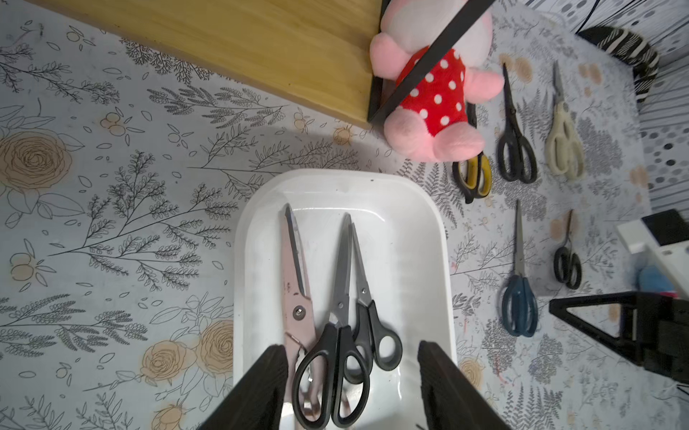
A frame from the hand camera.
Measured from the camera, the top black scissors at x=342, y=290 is 0.23 metres away.
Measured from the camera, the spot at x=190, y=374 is 0.19 metres away.
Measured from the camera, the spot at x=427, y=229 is 0.22 metres away.
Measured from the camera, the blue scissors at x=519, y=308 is 0.32 metres away.
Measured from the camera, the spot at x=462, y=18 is 0.14 metres away.
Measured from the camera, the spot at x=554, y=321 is 0.36 metres away.
